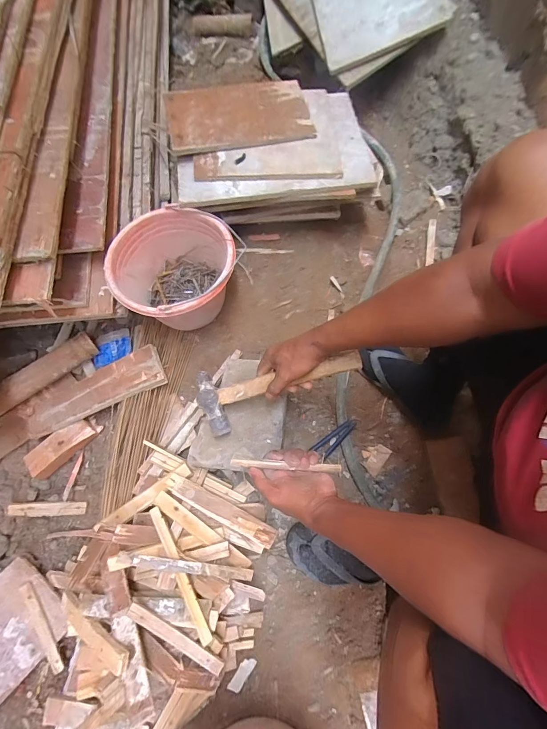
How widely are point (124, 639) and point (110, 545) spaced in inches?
5.45

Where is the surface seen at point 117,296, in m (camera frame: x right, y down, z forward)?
(-0.293, -0.128, 0.659)

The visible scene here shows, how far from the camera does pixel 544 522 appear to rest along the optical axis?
11.68 inches

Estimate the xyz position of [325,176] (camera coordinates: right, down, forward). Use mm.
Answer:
(111, -402, 747)

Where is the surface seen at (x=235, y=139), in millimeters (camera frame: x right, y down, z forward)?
(-81, -487, 758)

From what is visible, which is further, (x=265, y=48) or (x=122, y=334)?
(x=265, y=48)

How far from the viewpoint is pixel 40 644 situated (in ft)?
2.043

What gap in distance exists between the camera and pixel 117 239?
2.324ft

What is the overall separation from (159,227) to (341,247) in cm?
45.4

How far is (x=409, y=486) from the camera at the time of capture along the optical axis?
705 millimetres

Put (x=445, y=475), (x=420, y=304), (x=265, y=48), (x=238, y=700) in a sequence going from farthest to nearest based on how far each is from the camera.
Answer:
(x=265, y=48), (x=445, y=475), (x=238, y=700), (x=420, y=304)

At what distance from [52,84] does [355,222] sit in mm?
716

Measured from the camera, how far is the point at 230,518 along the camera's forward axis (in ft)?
1.981

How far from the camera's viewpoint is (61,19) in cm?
70.5

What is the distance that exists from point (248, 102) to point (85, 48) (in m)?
0.364

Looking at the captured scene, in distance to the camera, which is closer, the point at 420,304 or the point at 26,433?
the point at 420,304

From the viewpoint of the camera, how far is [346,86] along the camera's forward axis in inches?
36.87

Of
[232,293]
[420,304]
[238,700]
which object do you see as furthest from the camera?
[232,293]

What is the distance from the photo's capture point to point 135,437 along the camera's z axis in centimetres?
73.2

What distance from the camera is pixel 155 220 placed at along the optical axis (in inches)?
28.73

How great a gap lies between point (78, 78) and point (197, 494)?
0.876 m

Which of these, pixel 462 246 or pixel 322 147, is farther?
pixel 322 147

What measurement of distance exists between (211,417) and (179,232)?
427mm
